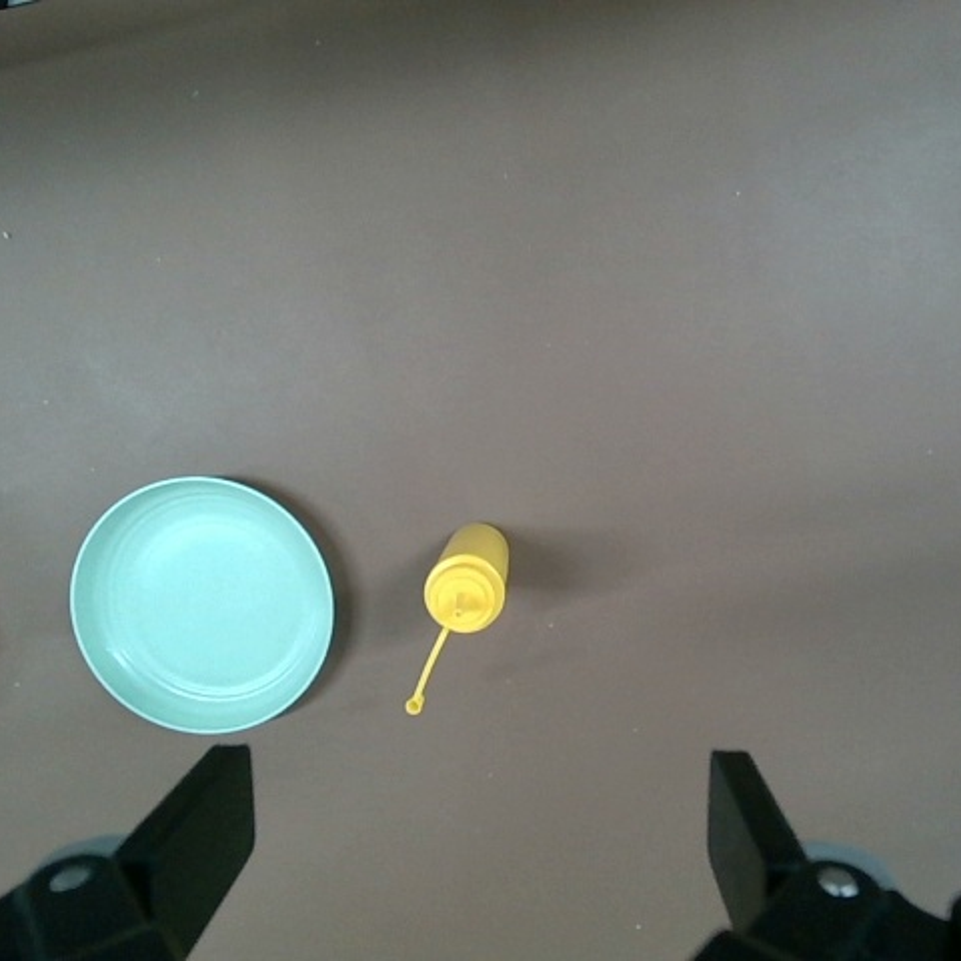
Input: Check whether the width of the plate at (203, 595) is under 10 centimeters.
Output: no
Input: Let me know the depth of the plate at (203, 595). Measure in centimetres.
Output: Roughly 59.7 centimeters from the viewpoint.
